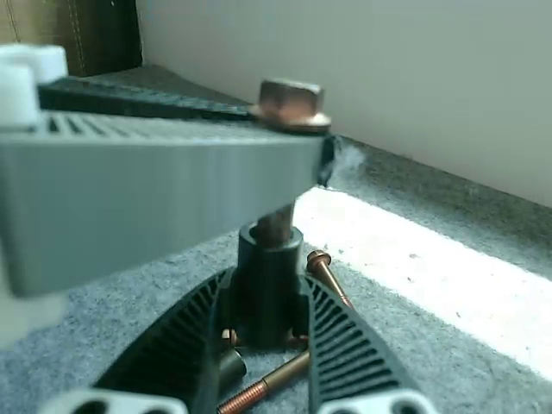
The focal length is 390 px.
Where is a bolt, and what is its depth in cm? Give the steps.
Location: (290, 105)
Edges: (288, 129), (296, 82)
Size in pixels = √((296 − 288)² + (129 − 82)²) = 48 px
True size ≈ 1.2 cm
Depth = focal length × true size ÷ size in pixels = 390 × 1.2 ÷ 48 = 9.8 cm
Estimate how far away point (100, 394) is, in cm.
7.0
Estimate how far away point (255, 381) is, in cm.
22.9
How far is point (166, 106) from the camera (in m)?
0.095
